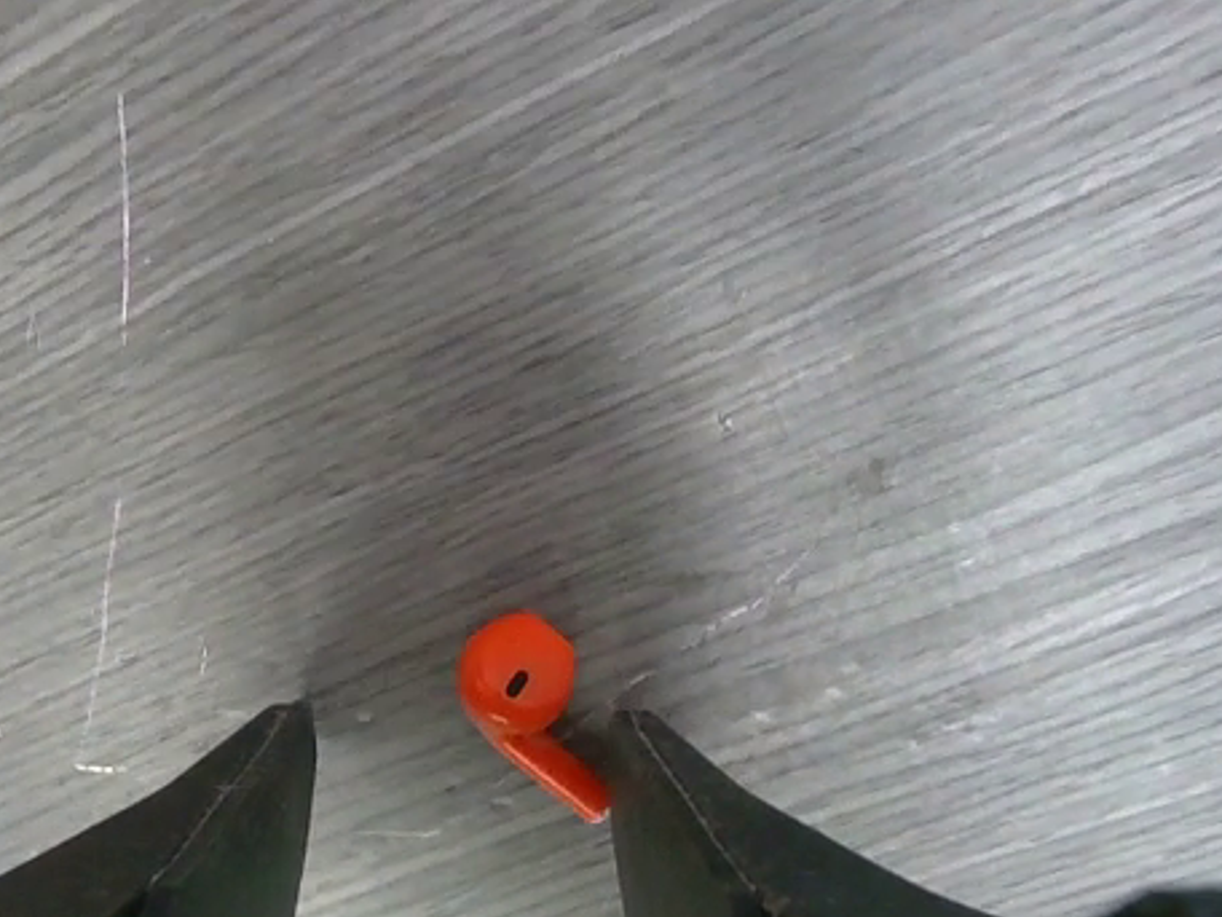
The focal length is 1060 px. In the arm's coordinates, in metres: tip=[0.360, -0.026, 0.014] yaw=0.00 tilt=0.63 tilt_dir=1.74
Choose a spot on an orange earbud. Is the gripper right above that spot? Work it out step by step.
Orange earbud: pixel (521, 660)
Where the gripper would land: (461, 721)
Error right in the image ≈ 0.009 m
Error up in the image ≈ 0.011 m
Image right, in the arm's axes = (cos(yaw), sin(yaw)) = (cos(0.00), sin(0.00)) = (1.000, 0.000)
Image up, in the arm's axes = (-sin(yaw), cos(yaw)) = (0.000, 1.000)
Move = error right × image right + error up × image up = 0.009 × (1.000, 0.000) + 0.011 × (0.000, 1.000) = (0.009, 0.011) m
Target = tip + move = (0.360, -0.026) + (0.009, 0.011) = (0.369, -0.015) m
Distance to move = √(0.009² + 0.011²) = 0.014 m
Lined up (within 0.02 m)? 0.014 < 0.02, so yes
